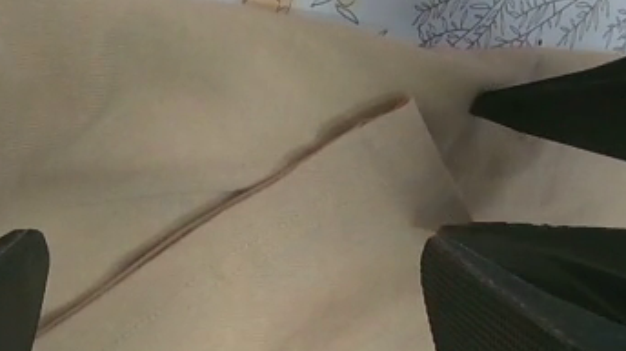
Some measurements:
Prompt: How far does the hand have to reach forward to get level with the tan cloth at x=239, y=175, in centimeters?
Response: roughly 4.9 cm

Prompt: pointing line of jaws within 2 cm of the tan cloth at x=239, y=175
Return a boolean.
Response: false

